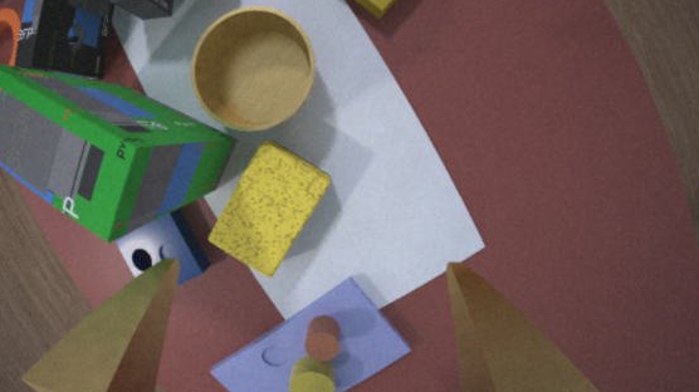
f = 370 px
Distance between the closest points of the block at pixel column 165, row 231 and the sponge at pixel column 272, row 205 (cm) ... 3.0
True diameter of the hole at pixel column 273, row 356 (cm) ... 2.5
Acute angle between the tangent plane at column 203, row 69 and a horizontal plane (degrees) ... 87
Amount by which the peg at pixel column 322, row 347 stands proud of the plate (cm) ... 3.2
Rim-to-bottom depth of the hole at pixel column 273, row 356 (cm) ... 0.4
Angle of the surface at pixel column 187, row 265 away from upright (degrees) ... 90
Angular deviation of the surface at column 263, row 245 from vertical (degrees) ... 90
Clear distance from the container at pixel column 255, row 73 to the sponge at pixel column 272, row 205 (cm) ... 0.9
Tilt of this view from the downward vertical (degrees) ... 10
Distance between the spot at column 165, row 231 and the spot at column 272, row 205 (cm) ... 11.1
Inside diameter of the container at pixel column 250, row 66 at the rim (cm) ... 9.0
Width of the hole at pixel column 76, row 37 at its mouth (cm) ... 2.5
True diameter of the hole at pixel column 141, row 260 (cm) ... 2.4
